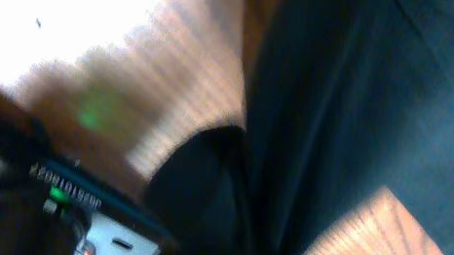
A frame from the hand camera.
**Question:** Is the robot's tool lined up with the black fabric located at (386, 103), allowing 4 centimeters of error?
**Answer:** no

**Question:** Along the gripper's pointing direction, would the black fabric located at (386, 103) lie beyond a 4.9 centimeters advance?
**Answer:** yes

